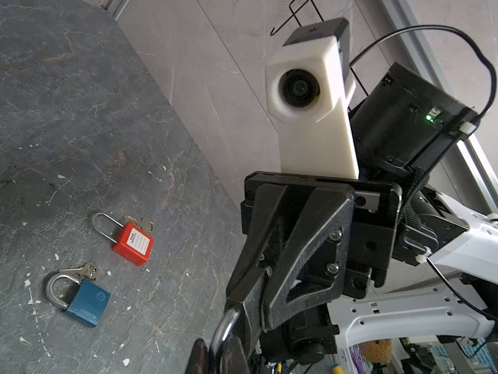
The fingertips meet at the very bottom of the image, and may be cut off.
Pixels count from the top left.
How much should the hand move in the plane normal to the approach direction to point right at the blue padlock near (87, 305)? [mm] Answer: Move the gripper 136 millimeters left and 112 millimeters down.
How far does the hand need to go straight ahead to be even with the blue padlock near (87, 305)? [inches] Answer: Around 5.3 inches forward.
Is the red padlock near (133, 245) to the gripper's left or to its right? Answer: Confirmed: left.
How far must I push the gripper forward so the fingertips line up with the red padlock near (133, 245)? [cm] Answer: Around 22.2 centimeters forward.
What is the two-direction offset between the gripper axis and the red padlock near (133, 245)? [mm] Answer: Aligning the claw with the red padlock near (133, 245) in gripper coordinates takes 110 millimeters left and 100 millimeters down.
